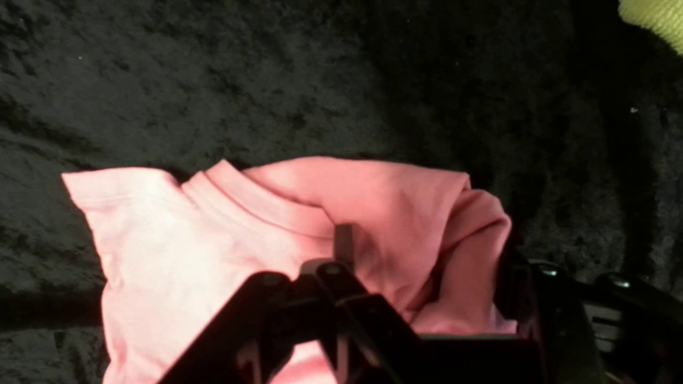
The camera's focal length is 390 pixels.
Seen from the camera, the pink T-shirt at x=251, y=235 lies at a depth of 18 cm.
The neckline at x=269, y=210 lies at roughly 18 cm from the camera.
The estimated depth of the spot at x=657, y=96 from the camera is 15 cm.
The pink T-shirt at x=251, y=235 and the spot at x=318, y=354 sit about 6 cm from each other.
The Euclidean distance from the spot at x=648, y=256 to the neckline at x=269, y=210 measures 17 cm.
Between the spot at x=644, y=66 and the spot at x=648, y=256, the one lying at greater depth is the spot at x=648, y=256.
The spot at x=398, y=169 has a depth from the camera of 17 cm.
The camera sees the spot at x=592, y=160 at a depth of 16 cm.
